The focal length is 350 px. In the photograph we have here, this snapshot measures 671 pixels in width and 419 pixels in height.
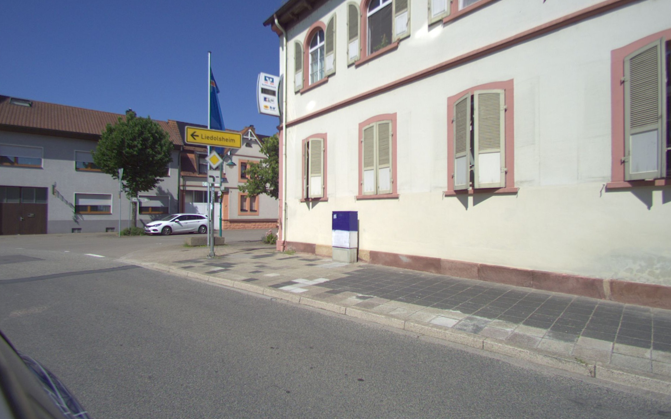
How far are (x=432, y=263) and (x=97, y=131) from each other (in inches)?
1088

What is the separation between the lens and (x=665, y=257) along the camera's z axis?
4.99 meters

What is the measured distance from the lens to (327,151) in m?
10.9

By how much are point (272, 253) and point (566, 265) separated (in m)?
8.80

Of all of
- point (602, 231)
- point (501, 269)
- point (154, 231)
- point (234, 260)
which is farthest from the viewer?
point (154, 231)

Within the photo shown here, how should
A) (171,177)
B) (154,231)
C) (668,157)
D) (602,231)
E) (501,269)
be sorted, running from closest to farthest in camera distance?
1. (668,157)
2. (602,231)
3. (501,269)
4. (154,231)
5. (171,177)

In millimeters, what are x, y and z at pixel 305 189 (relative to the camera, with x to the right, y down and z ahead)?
(-997, -628, 11610)

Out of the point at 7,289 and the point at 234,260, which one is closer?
the point at 7,289

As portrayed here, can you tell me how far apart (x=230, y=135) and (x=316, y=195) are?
3.40 m

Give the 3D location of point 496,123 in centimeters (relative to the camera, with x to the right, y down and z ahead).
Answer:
(305, -159, 670)

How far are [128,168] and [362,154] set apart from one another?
20.1m

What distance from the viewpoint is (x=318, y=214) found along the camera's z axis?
441 inches

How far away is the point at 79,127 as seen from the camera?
2561cm

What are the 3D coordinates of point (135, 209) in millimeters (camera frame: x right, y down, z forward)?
(-13844, 6, 24190)

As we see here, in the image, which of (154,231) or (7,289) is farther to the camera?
(154,231)

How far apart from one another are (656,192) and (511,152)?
7.09 feet

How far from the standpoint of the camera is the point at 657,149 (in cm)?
492

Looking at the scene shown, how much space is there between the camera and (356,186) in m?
9.84

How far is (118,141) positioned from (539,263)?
24042mm

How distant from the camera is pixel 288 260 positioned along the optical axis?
1056cm

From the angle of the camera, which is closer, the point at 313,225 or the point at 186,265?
the point at 186,265

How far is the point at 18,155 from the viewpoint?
23.0 m

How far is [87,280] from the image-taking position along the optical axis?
804 centimetres
